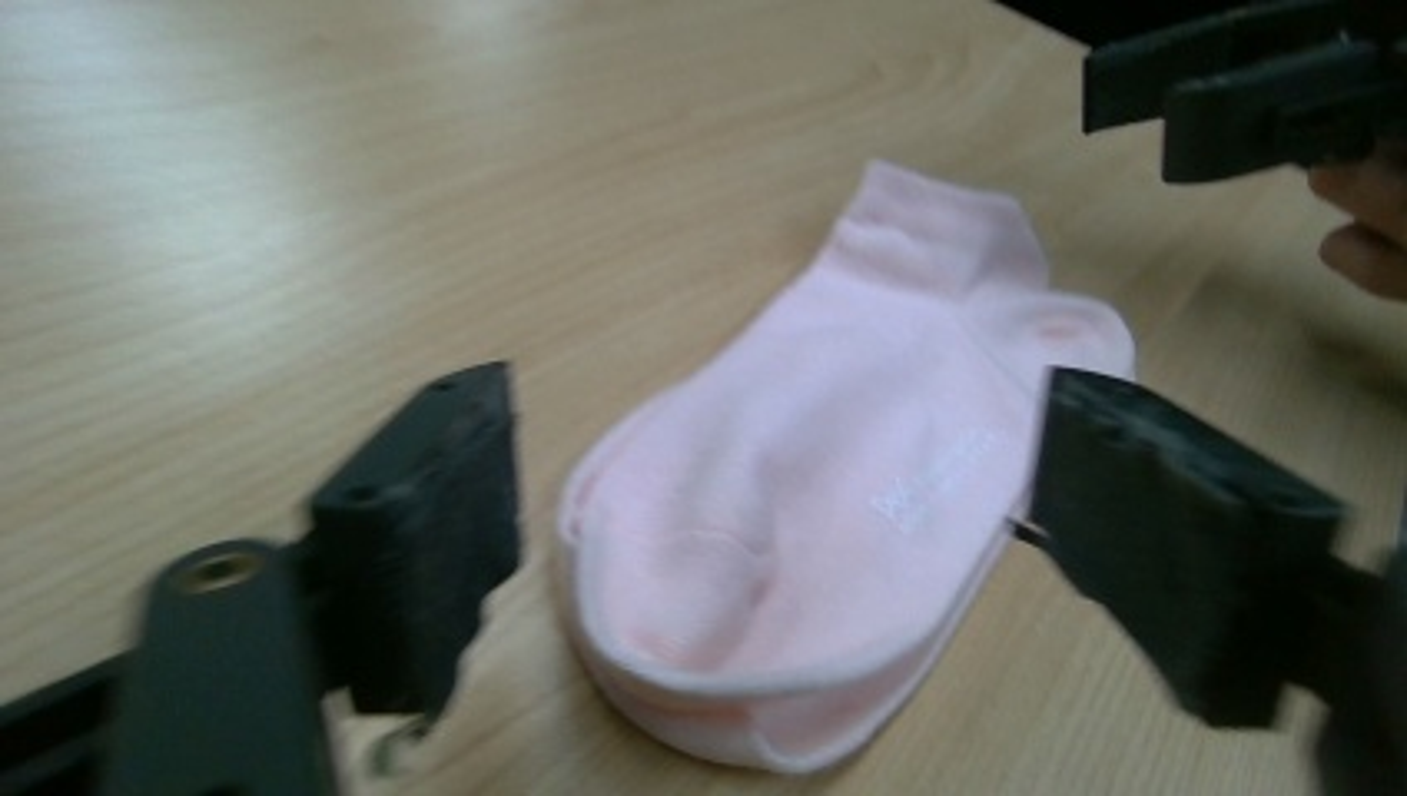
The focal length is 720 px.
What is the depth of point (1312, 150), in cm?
16.7
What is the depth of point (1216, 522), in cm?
6.3
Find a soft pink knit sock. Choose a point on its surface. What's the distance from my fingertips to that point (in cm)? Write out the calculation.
Where the fingertips would meet: at (768, 411), depth ~ 11.2 cm
Soft pink knit sock: at (788, 505), depth ~ 14.4 cm
Forward = object depth - fingertip depth = 14.4 - 11.2 = 3.2 cm
Right of the fingertips ~ 0.7 cm
Down from the fingertips ~ 1.9 cm
Straight-line distance = sqrt(forward**2 + right**2 + down**2) = sqrt(3.2**2 + 0.7**2 + 1.9**2) = 3.8 cm
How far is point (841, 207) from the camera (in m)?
0.25
